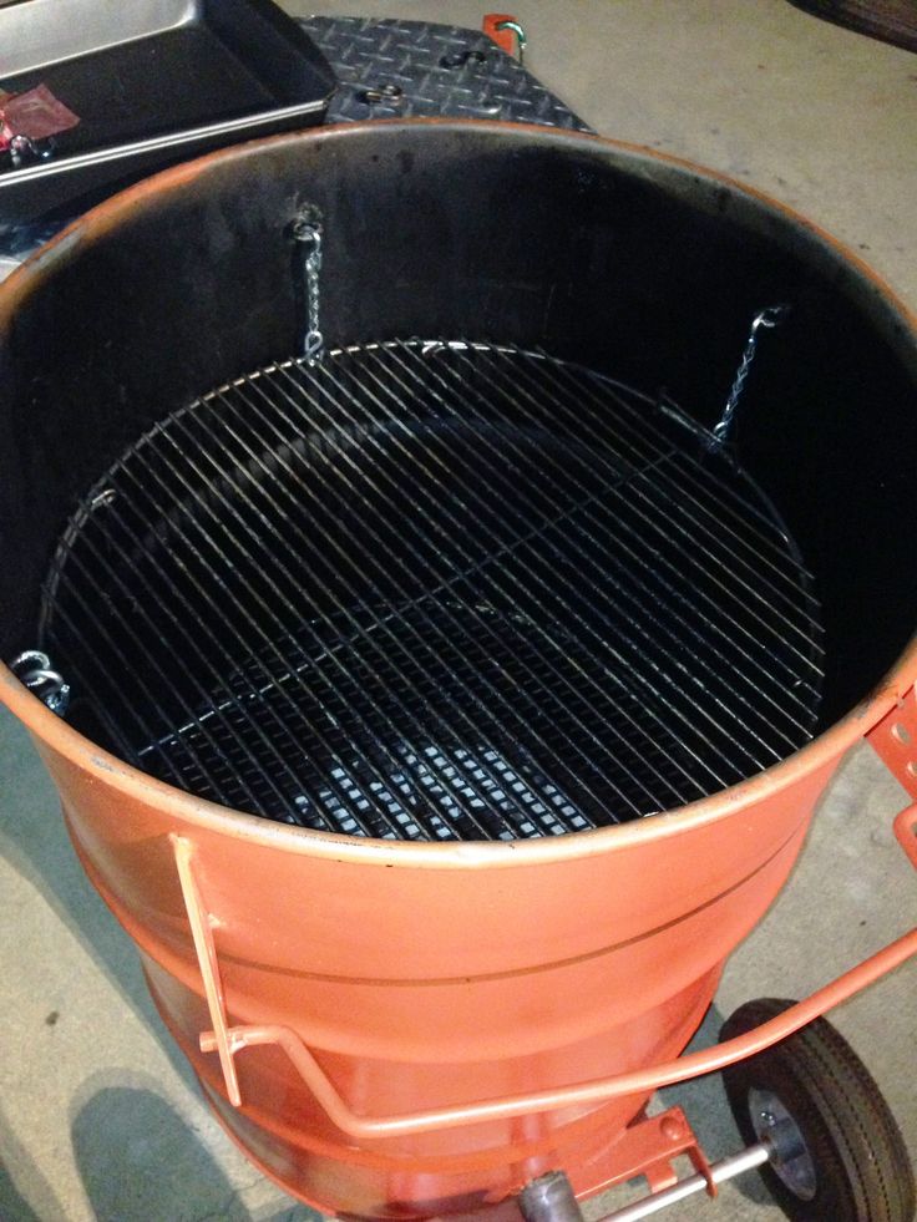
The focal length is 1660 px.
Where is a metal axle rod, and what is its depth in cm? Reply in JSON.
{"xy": [692, 1185], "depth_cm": 145.0}
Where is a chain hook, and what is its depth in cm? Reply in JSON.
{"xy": [312, 279], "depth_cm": 144.7}
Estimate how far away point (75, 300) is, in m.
1.298
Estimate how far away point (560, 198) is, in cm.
142.3
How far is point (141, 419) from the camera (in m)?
1.420
